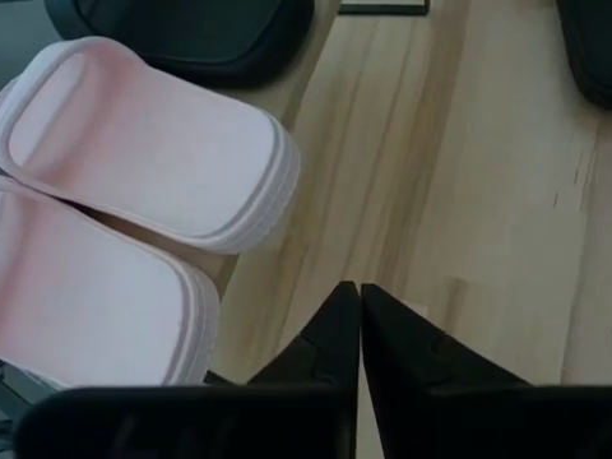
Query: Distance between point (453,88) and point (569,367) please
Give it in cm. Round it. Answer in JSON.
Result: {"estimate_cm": 24}
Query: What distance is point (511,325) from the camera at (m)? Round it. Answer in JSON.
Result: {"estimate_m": 0.29}
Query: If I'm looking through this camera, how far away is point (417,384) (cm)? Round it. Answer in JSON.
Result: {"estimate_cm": 6}
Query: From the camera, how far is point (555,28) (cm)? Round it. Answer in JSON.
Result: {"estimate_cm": 34}
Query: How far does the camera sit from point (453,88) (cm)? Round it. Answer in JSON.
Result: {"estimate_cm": 36}
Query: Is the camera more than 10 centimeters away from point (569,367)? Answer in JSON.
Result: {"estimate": true}
